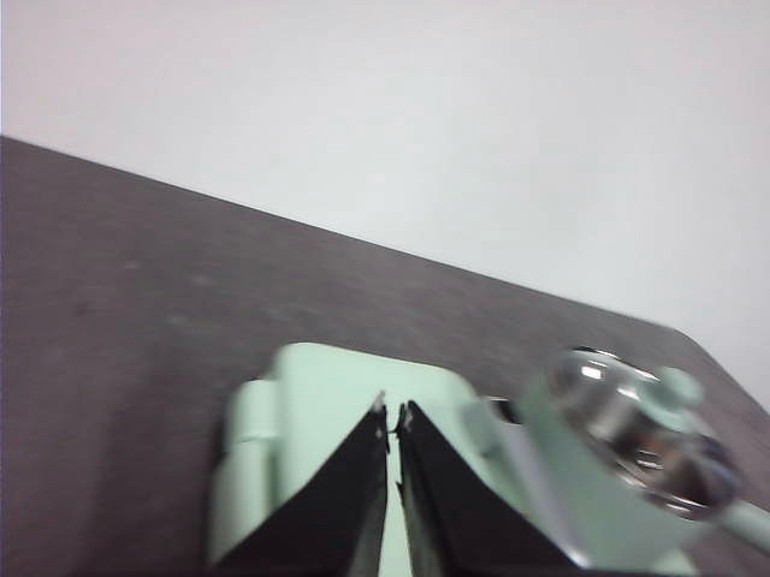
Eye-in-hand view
What depth would a depth sensor at the camera report for the lid at x=629, y=414 in cm? Leave out the unit.
39.5
teleop check: sideways distance from claw to the lid at x=629, y=414 in cm?
right by 16.8
